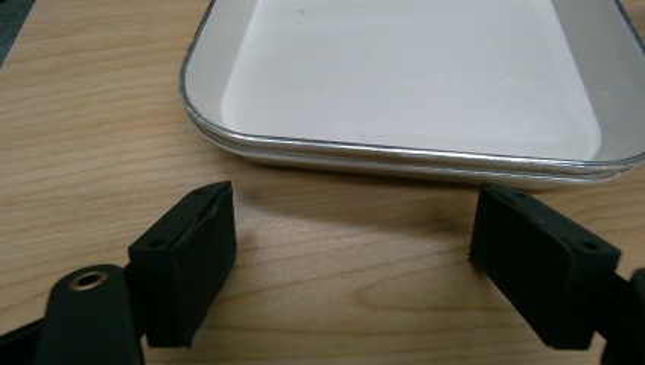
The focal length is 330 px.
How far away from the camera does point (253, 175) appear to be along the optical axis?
11.8 cm

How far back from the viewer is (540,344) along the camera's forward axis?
91 mm

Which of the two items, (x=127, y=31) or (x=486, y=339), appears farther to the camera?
(x=127, y=31)

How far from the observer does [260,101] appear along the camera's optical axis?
4.99 inches

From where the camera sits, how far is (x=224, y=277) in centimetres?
9.1

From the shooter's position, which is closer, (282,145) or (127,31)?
(282,145)

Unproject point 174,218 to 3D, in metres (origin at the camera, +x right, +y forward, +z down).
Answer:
(-0.033, 0.072, 0.008)

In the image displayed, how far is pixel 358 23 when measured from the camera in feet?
0.482

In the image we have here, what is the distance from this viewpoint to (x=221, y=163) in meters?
0.121

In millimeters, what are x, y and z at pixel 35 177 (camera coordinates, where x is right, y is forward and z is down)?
(-104, 119, -2)

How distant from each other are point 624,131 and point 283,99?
116 millimetres

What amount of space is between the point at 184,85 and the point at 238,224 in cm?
4.8

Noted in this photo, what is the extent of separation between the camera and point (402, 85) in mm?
130

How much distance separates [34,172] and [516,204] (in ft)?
0.515

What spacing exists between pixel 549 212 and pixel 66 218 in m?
0.143

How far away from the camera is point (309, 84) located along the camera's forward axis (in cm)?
13.1

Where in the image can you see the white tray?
(411, 84)

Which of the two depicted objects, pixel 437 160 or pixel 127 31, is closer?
pixel 437 160
